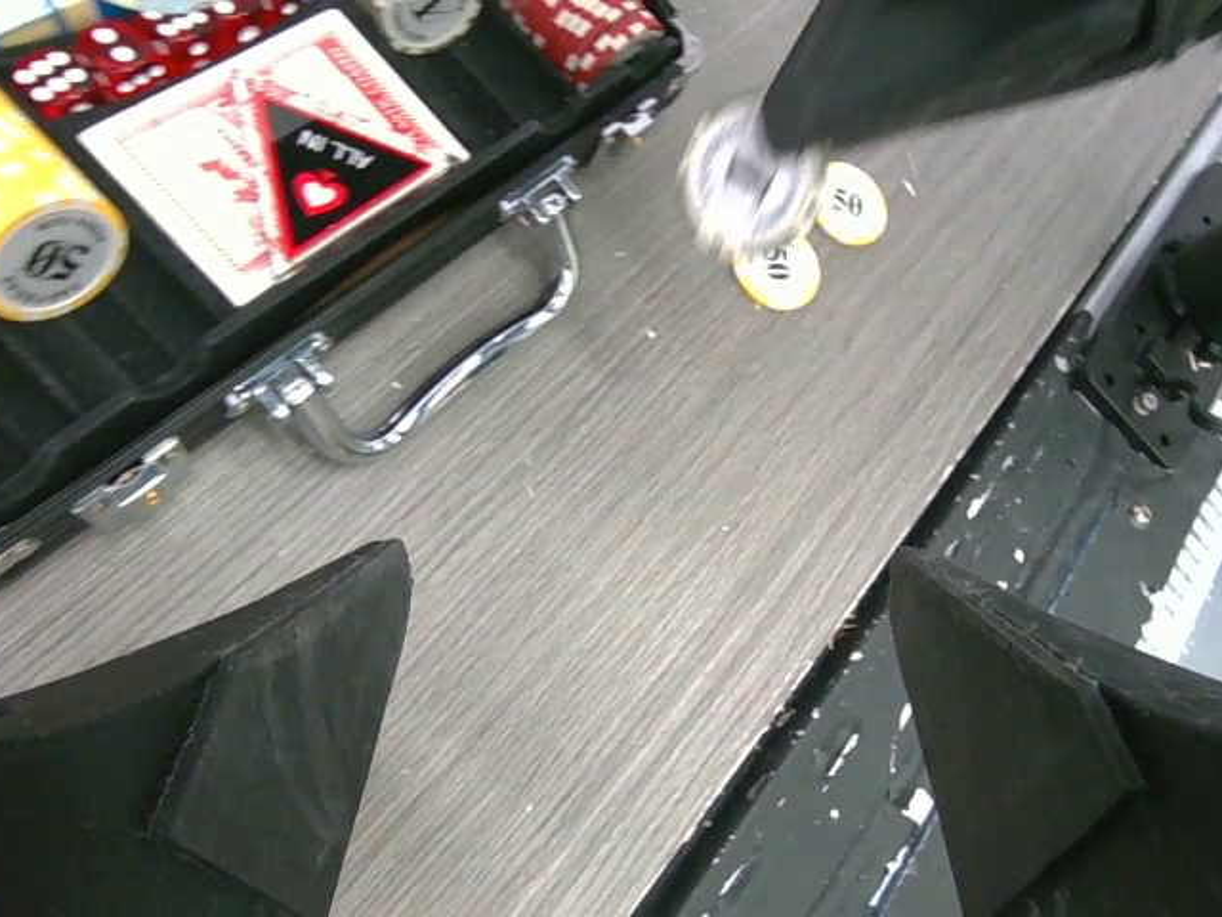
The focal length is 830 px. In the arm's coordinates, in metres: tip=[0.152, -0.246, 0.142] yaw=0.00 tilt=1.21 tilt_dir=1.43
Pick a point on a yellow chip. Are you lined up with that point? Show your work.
Yellow chip: pixel (854, 201)
Going straight down, the gripper lands at: (505, 636)
Gap right in the image ~ 0.141 m
Gap up in the image ~ 0.192 m
Image right, in the arm's axes = (cos(yaw), sin(yaw)) = (cos(0.00), sin(0.00)) = (1.000, 0.000)
Image up, in the arm's axes = (-sin(yaw), cos(yaw)) = (0.000, 1.000)
Move = gap right * image right + gap up * image up = 0.141 * (1.000, 0.000) + 0.192 * (0.000, 1.000) = (0.141, 0.192) m
Goal = tip + move = (0.152, -0.246) + (0.141, 0.192) = (0.293, -0.054) m
Distance to move = sqrt(0.141**2 + 0.192**2) = 0.238 m
Lined up (within 0.02 m)? 0.238 >= 0.02, so no
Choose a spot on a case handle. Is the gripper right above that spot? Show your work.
Case handle: pixel (287, 390)
Going straight down, the gripper lands at: (505, 636)
Gap right in the image ~ -0.071 m
Gap up in the image ~ 0.060 m
Image right, in the arm's axes = (cos(yaw), sin(yaw)) = (cos(0.00), sin(0.00)) = (1.000, 0.000)
Image up, in the arm's axes = (-sin(yaw), cos(yaw)) = (0.000, 1.000)
Move = gap right * image right + gap up * image up = -0.071 * (1.000, 0.000) + 0.060 * (0.000, 1.000) = (-0.071, 0.060) m
Goal = tip + move = (0.152, -0.246) + (-0.071, 0.060) = (0.081, -0.186) m
Distance to move = sqrt((-0.071)**2 + 0.060**2) = 0.093 m
Lined up (within 0.02 m)? 0.093 >= 0.02, so no
